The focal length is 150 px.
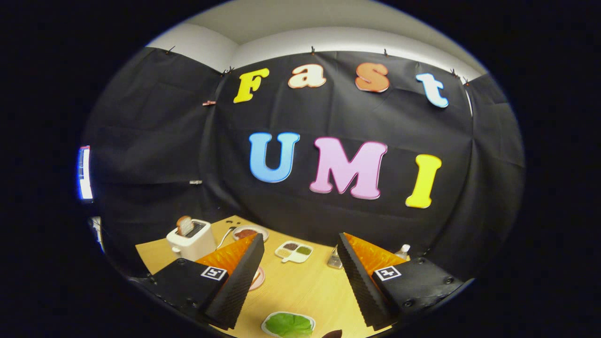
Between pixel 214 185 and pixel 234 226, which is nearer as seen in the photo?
pixel 234 226

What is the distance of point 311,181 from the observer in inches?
30.19

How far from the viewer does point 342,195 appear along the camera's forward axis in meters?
0.718

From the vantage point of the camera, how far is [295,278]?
0.452 m

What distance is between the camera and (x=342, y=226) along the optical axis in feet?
2.393

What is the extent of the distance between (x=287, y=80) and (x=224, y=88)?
24.64 inches

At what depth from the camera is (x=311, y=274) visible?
0.482m

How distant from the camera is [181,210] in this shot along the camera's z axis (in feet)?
2.744

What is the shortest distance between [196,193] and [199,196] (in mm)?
46

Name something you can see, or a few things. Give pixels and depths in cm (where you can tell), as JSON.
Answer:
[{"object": "white divided dish", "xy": [294, 251], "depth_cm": 62.0}, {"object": "white cap", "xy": [405, 247], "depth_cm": 37.5}, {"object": "round white plate", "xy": [265, 235]}, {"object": "pale wooden worktop", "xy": [300, 286], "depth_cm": 40.8}]

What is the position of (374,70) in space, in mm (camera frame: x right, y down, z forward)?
(398, -685, 608)

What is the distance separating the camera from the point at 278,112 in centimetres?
80.6

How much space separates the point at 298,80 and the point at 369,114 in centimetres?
48.4

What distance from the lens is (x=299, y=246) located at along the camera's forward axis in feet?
2.183

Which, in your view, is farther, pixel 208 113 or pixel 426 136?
pixel 208 113

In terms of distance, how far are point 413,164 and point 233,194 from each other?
1.097 metres

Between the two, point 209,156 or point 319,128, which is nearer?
point 319,128

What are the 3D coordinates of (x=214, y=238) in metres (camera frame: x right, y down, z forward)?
(-0.471, 0.377, 0.638)
